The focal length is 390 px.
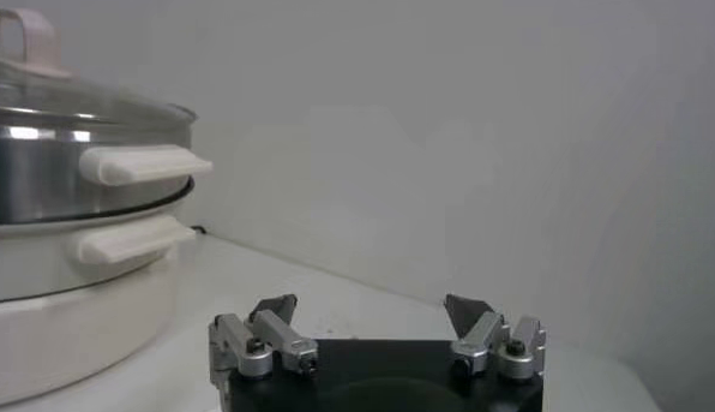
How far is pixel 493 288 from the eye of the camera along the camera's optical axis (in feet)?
1.75

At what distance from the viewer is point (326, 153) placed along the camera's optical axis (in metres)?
0.57

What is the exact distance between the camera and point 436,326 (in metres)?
0.51

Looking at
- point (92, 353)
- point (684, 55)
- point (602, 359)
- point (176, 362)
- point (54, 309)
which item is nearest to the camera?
point (54, 309)

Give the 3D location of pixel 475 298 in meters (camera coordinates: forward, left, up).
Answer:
(0.542, -0.163, -0.127)

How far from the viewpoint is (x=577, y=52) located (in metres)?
0.45

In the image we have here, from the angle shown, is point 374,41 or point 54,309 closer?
point 54,309

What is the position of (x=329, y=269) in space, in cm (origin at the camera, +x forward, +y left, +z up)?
(60.7, 4.4, -9.8)

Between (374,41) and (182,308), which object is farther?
(374,41)

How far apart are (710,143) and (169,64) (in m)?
0.74

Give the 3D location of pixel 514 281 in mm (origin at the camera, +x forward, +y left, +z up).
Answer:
(521, -208, -100)

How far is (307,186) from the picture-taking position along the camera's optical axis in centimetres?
59.3

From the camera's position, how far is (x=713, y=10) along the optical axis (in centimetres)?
41.0

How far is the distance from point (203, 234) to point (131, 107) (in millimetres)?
393

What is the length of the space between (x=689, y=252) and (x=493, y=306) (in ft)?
0.75

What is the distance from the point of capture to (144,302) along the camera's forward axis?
0.35m

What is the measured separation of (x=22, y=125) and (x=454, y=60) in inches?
17.30

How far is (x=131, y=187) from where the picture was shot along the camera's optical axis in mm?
301

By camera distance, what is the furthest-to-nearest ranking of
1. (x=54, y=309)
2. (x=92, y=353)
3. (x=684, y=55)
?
1. (x=684, y=55)
2. (x=92, y=353)
3. (x=54, y=309)

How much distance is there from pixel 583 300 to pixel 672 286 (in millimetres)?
95

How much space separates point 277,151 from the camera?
1.967 ft

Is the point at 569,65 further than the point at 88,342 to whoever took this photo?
Yes

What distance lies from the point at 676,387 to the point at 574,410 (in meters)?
0.19
